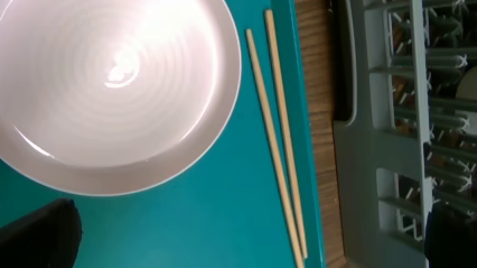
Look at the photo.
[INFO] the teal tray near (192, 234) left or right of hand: left
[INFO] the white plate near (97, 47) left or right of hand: left
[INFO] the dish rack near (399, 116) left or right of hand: right
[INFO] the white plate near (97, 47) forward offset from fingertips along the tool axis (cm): 17.6
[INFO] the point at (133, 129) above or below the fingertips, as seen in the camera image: above
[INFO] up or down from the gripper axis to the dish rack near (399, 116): down
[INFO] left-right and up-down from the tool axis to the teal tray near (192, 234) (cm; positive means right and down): -5.2, 17.2
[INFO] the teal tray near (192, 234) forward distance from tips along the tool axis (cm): 15.0
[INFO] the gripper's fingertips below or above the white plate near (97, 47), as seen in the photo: below
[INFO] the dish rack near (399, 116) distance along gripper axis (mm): 186
